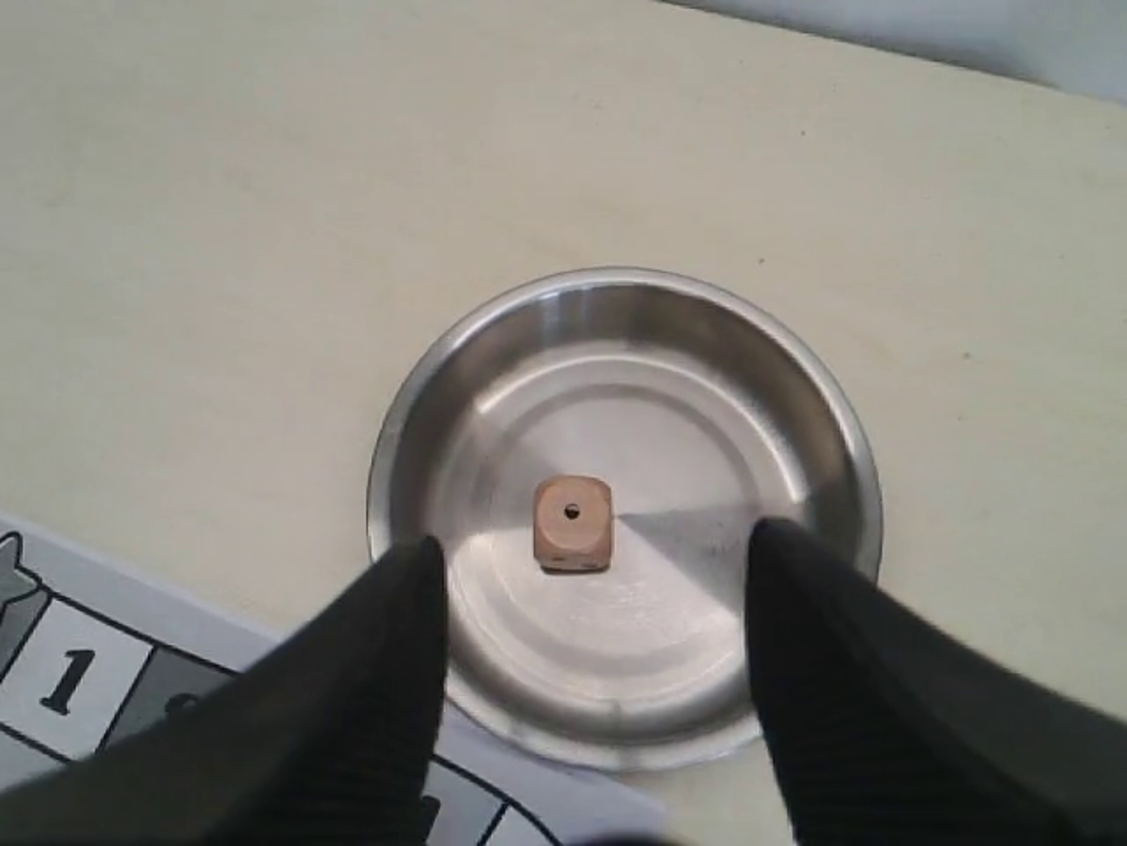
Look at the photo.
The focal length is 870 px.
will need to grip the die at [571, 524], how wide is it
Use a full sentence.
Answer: The width across the die at [571, 524] works out to 2.7 centimetres.
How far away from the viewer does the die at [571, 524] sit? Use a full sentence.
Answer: The die at [571, 524] lies at roughly 30.8 centimetres from the camera.
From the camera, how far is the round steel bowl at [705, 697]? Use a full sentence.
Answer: The camera sees the round steel bowl at [705, 697] at a depth of 31.2 centimetres.
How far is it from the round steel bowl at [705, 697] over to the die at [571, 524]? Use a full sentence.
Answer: Taking depth into account, the round steel bowl at [705, 697] and the die at [571, 524] are 7.8 centimetres apart.
